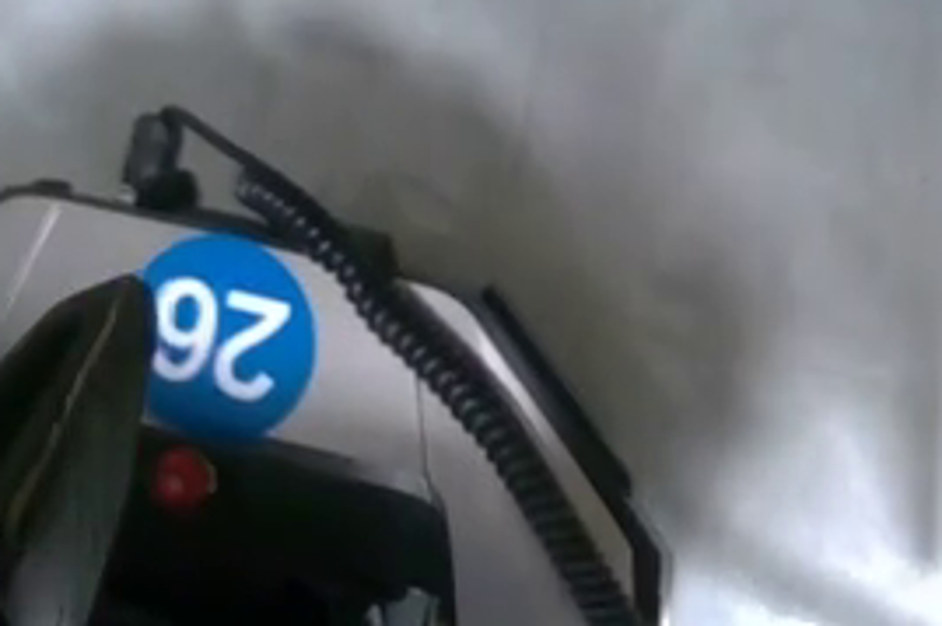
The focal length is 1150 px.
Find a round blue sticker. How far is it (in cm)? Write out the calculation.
Pixel: (232, 368)
Endpoints: (227, 235), (233, 438)
Size in pixels = √((233 − 227)² + (438 − 235)²) = 203 px
Real size ≈ 9.7 cm
Depth = focal length × real size ÷ size in pixels = 1150 × 9.7 ÷ 203 = 55.0 cm
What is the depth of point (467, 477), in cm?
52.7
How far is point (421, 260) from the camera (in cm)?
77.9
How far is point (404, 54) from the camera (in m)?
0.767
